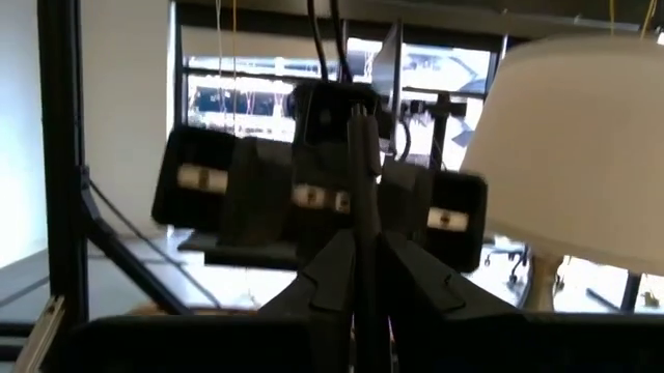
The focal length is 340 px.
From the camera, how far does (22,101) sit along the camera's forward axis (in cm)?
259.8

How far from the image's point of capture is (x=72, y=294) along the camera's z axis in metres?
0.469

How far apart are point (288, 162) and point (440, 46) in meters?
3.813

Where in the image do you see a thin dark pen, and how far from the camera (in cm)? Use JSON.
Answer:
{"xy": [361, 155], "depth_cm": 11.5}

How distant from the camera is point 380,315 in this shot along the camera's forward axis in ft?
0.298

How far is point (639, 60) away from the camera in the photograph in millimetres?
302

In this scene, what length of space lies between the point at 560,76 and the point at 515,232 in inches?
6.44

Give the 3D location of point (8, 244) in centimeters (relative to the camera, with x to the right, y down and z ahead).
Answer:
(-248.6, 42.5, 251.2)

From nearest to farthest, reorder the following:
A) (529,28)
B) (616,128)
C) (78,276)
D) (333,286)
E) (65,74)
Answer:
(333,286) < (616,128) < (65,74) < (78,276) < (529,28)

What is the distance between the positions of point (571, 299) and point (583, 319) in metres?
3.532

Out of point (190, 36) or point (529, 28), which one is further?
point (529, 28)

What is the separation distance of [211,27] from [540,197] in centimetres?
360.3

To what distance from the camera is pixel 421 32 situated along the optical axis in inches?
136.38

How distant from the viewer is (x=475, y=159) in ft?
1.281

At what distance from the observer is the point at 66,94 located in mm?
423

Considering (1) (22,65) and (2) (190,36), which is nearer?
(1) (22,65)

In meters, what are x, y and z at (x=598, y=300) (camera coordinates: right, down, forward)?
(2.198, 0.964, 2.829)

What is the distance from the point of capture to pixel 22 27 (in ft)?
8.443
